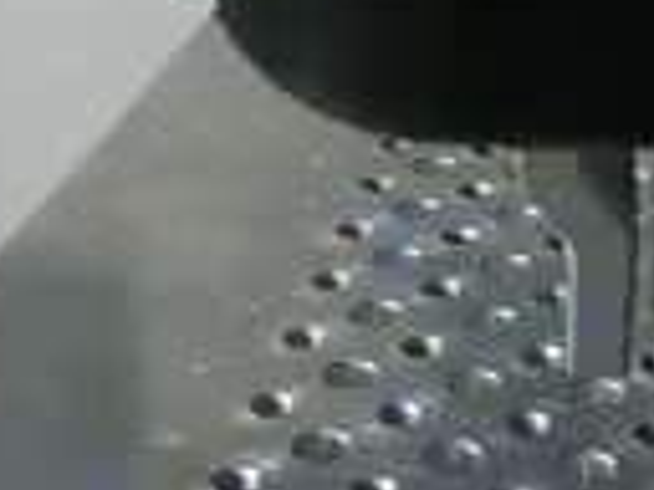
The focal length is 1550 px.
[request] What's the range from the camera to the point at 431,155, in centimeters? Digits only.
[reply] 32.3
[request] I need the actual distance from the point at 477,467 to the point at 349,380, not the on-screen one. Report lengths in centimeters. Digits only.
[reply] 3.4
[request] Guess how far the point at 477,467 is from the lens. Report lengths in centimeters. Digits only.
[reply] 22.8
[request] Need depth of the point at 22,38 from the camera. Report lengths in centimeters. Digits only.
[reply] 135.7
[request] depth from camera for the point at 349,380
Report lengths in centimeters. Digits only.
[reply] 25.4
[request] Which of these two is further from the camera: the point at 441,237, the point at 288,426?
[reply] point at 441,237
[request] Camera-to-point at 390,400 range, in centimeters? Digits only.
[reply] 24.4
